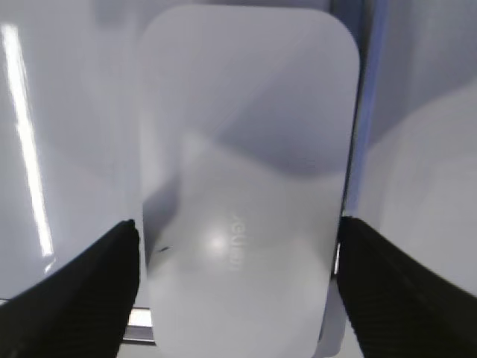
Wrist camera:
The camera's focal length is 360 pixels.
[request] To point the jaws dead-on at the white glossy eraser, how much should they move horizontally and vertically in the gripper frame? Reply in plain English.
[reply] 0.3 cm right and 2.6 cm up to line up with the white glossy eraser.
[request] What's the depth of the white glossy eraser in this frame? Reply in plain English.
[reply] The camera is 11.0 cm from the white glossy eraser.
